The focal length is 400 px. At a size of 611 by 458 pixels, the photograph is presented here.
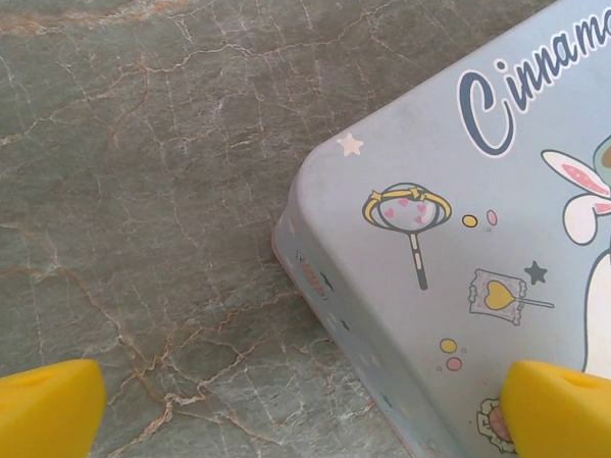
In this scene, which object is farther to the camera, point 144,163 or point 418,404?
point 144,163

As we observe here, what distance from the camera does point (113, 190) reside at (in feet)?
0.512

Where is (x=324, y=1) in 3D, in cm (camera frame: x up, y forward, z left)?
(10.9, 19.2, -0.9)

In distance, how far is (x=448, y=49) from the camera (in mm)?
201

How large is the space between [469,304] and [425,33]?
0.518 ft

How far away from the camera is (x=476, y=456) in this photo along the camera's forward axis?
3.43 inches

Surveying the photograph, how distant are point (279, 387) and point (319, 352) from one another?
0.80 inches

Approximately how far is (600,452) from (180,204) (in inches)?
5.67

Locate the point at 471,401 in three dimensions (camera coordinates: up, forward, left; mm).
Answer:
(-38, 89, -37)

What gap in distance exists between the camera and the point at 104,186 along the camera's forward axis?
0.156m

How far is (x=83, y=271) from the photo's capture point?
0.486 ft

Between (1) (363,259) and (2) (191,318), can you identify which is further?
(2) (191,318)

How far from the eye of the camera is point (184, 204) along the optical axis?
0.160m

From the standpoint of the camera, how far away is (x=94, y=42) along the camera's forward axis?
166 mm

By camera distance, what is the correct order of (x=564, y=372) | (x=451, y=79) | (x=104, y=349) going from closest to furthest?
(x=564, y=372) < (x=451, y=79) < (x=104, y=349)

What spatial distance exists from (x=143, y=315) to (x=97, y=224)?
0.039m

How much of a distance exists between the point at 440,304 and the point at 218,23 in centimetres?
15.6

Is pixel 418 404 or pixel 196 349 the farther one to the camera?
pixel 196 349

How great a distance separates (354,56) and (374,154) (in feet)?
0.369

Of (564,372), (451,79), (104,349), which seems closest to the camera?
(564,372)

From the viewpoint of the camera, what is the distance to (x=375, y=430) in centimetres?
15.8

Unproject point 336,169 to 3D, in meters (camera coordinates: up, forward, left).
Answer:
(0.014, 0.094, -0.007)

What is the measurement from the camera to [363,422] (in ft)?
0.517
